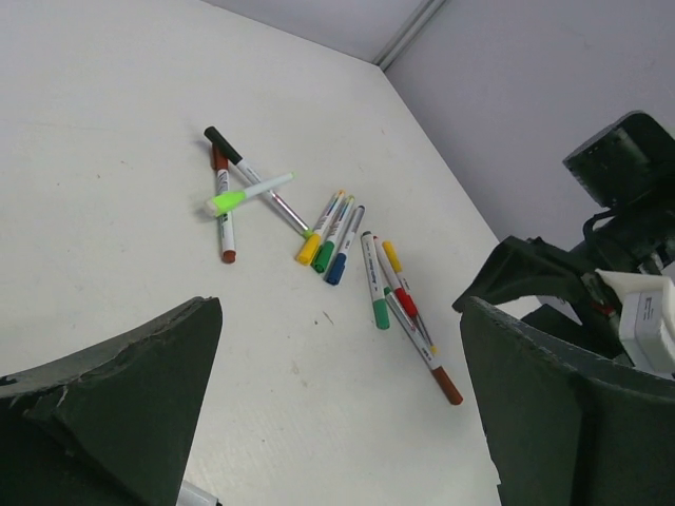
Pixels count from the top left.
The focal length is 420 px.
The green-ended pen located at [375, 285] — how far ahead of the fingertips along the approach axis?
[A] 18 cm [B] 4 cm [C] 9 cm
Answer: A
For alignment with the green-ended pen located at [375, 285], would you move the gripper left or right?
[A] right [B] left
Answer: A
